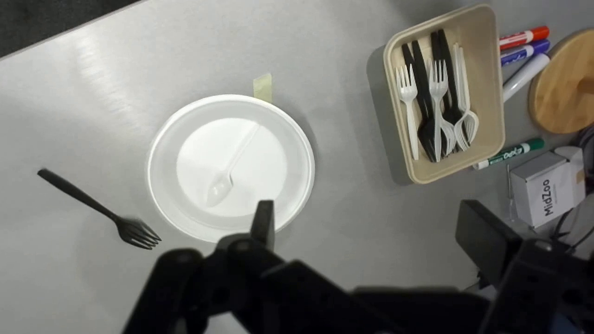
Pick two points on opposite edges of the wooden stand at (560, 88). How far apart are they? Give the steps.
Physical size ~ 14.8 cm
Edge pixels: (560, 41), (560, 133)
Apparent size = 133 - 41 = 92 px
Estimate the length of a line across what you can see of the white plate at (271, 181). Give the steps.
Physical size ~ 22.3 cm
Edge pixels: (147, 181), (312, 151)
Apparent size = sqrt((312 - 147)**2 + (181 - 151)**2) = 168 px
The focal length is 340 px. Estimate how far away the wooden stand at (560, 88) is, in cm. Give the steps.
Depth = focal length * physical size / apparent size = 340 * 14.8 / 92 = 54.7 cm
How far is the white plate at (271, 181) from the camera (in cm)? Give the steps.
Depth = focal length * physical size / apparent size = 340 * 22.3 / 168 = 45.1 cm
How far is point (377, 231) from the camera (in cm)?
57.5
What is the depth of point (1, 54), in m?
1.00
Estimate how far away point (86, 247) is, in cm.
48.5
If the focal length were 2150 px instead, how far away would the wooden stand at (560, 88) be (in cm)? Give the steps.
Depth = focal length * physical size / apparent size = 2150 * 14.8 / 92 = 345.9 cm
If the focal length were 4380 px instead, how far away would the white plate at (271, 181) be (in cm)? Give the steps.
Depth = focal length * physical size / apparent size = 4380 * 22.3 / 168 = 581.4 cm
